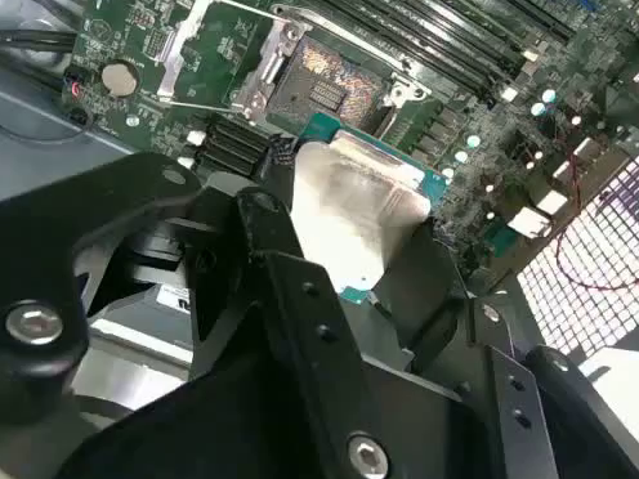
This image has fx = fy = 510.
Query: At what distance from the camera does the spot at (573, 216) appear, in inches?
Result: 12.3 inches.
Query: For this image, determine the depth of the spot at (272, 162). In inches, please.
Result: 5.4 inches.
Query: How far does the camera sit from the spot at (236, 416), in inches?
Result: 2.7 inches.
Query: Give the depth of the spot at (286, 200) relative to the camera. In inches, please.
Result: 5.1 inches.
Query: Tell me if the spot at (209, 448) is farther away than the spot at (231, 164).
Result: No.
